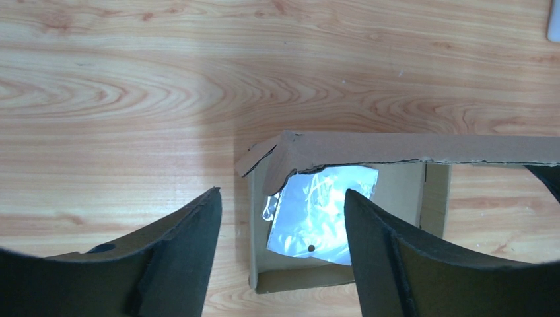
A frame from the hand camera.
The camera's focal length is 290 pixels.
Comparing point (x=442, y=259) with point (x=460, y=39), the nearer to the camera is point (x=442, y=259).
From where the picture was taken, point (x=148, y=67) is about 247 millimeters away.
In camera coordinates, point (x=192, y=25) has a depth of 249 millimeters.
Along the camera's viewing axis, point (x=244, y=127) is 273 millimeters out.
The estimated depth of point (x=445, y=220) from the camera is 313 millimeters.
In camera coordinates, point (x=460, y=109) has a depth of 320 millimeters.
